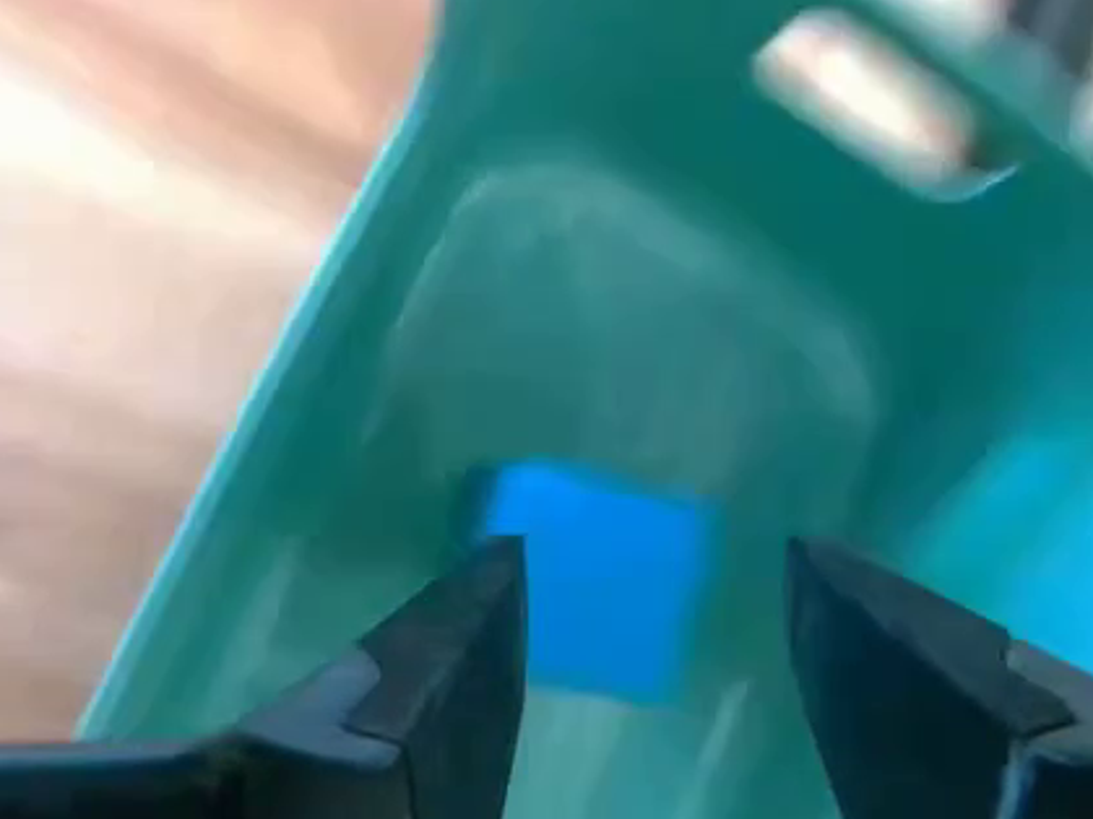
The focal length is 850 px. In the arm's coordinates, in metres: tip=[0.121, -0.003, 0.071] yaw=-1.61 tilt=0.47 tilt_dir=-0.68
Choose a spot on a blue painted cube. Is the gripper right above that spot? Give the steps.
Blue painted cube: pixel (592, 578)
Going straight down, the gripper lands at: (563, 524)
Gap right in the image ≈ 0.006 m
Gap up in the image ≈ -0.010 m
Image right, in the arm's axes = (cos(yaw), sin(yaw)) = (cos(-1.61), sin(-1.61)) = (-0.039, -0.999)
Image up, in the arm's axes = (-sin(yaw), cos(yaw)) = (0.999, -0.039)
Move = gap right × image right + gap up × image up = 0.006 × (-0.039, -0.999) + (-0.010) × (0.999, -0.039) = (-0.010, -0.006) m
New position = tip + move = (0.121, -0.003) + (-0.010, -0.006) = (0.111, -0.009) m
Length of the move = √((-0.010)² + (-0.006)²) = 0.012 m
Lined up (within 0.02 m)? 0.012 < 0.02, so yes
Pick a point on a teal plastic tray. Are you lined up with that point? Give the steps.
Teal plastic tray: pixel (1039, 516)
Going straight down, the gripper lands at: (563, 524)
Gap right in the image ≈ 0.099 m
Gap up in the image ≈ 0.001 m
Image right, in the arm's axes = (cos(yaw), sin(yaw)) = (cos(-1.61), sin(-1.61)) = (-0.039, -0.999)
Image up, in the arm's axes = (-sin(yaw), cos(yaw)) = (0.999, -0.039)
Move = gap right × image right + gap up × image up = 0.099 × (-0.039, -0.999) + 0.001 × (0.999, -0.039) = (-0.003, -0.099) m
New position = tip + move = (0.121, -0.003) + (-0.003, -0.099) = (0.118, -0.102) m
Length of the move = √((-0.003)² + (-0.099)²) = 0.099 m
Lined up (within 0.02 m)? 0.099 ≥ 0.02, so no
